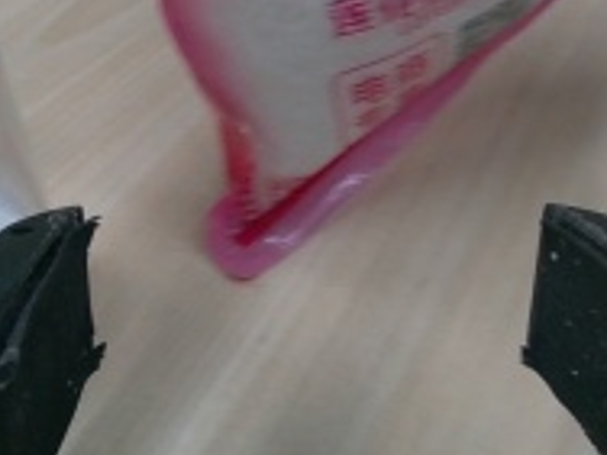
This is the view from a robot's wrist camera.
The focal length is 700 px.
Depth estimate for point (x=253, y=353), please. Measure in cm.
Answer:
15.1 centimeters
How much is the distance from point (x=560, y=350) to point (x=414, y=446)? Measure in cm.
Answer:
5.2 centimeters
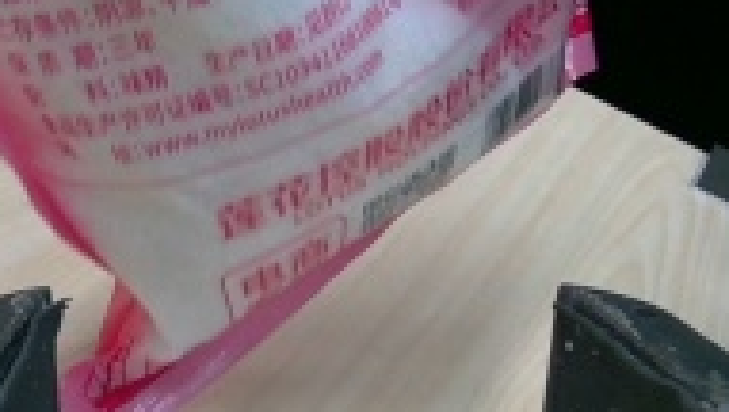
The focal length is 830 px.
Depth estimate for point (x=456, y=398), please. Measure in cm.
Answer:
20.5 centimeters
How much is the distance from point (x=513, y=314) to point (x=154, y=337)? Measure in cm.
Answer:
12.4 centimeters
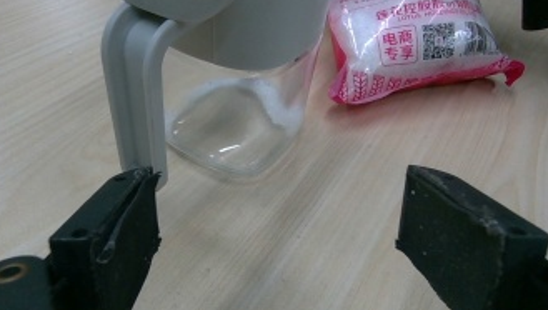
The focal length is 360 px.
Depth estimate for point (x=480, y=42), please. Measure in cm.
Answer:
24.0 centimeters
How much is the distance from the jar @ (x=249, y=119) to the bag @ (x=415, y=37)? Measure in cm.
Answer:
11.4 centimeters
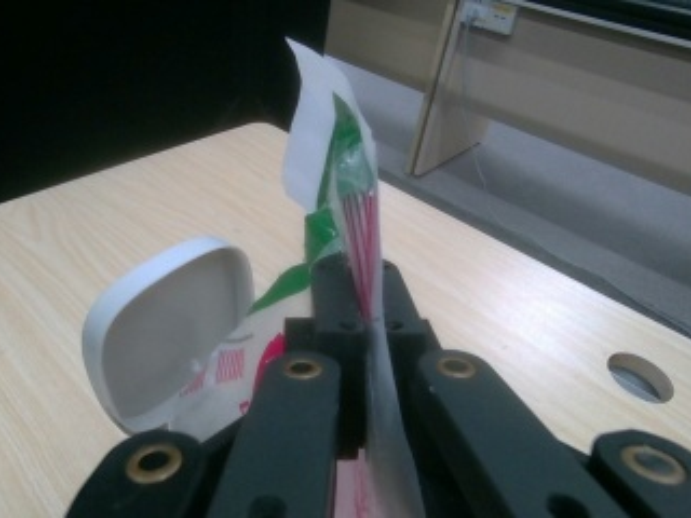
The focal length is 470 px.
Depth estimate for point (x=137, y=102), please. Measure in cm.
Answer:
101.4 centimeters
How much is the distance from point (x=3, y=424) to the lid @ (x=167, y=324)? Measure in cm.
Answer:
20.1 centimeters
